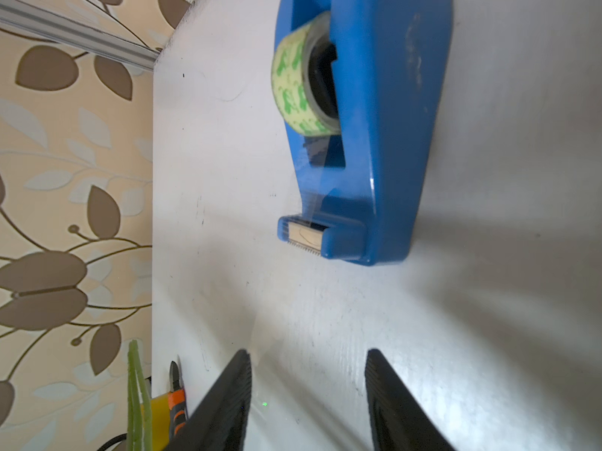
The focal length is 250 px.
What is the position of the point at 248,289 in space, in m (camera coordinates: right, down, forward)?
(-0.047, 0.054, 0.229)

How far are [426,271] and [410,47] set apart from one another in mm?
82

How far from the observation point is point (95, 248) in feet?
1.934

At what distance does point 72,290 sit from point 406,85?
0.753 m

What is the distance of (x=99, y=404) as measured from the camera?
0.640 metres

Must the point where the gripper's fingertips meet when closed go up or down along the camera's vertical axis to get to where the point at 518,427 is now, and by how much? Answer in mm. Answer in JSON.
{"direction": "down", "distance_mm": 17}

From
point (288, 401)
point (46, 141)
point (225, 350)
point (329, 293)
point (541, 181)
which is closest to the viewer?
point (541, 181)

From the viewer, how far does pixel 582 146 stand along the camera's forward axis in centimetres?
7.3

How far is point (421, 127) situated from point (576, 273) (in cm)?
6.6

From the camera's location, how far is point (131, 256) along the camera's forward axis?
637 millimetres

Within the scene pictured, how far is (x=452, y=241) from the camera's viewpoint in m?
0.102

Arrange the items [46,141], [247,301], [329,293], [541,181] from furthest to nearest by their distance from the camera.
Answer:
[46,141], [247,301], [329,293], [541,181]

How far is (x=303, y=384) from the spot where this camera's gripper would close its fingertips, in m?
0.094

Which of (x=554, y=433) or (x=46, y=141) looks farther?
(x=46, y=141)

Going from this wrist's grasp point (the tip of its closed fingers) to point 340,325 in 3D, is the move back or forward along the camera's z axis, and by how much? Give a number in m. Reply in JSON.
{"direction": "forward", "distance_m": 0.052}

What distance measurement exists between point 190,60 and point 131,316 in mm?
598

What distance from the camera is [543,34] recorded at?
3.08 inches

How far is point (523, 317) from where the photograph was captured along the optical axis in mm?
86

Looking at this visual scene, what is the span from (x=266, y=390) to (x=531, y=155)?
0.222 m

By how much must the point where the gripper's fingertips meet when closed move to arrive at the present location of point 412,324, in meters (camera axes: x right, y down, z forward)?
(0.049, -0.007, 0.019)

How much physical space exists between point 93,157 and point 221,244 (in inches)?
19.57

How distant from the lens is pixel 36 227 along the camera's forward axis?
52.4 centimetres

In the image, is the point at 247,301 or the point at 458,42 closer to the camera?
the point at 458,42

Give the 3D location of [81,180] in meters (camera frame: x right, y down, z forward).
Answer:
(-0.476, -0.092, 0.557)

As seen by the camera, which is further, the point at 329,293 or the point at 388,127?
the point at 329,293

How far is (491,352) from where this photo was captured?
0.093 meters

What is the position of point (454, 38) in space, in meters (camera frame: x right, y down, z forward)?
(0.061, -0.070, 0.098)
